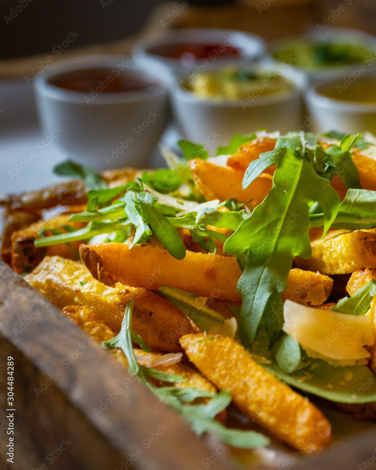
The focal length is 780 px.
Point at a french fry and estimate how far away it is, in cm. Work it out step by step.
Location: (194, 271)
Endpoints: (82, 258), (330, 292)
Span in the image = √((330 − 82)² + (292 − 258)²) = 250 px
Physical span ≈ 7.7 cm
Distance from the camera = focal length × physical span ÷ span in the image = 780 × 7.7 ÷ 250 = 24.0 cm
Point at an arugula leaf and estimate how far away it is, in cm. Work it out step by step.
Location: (278, 233)
Endpoints: (248, 346), (301, 137)
Span in the image = √((301 − 248)² + (346 − 137)²) = 216 px
Physical span ≈ 6.7 cm
Distance from the camera = focal length × physical span ÷ span in the image = 780 × 6.7 ÷ 216 = 24.2 cm
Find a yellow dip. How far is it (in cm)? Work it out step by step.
Location: (237, 84)
Endpoints: (183, 85), (293, 84)
Span in the image = √((293 − 183)² + (85 − 84)²) = 110 px
Physical span ≈ 6.4 cm
Distance from the camera = focal length × physical span ÷ span in the image = 780 × 6.4 ÷ 110 = 45.4 cm
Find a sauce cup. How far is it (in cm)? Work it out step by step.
Location: (103, 110)
Endpoints: (35, 88), (163, 129)
Span in the image = √((163 − 35)² + (129 − 88)²) = 134 px
Physical span ≈ 7.2 cm
Distance from the camera = focal length × physical span ÷ span in the image = 780 × 7.2 ÷ 134 = 41.9 cm
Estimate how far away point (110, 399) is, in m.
0.200
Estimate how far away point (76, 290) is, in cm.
25.0
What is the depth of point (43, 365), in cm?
20.7
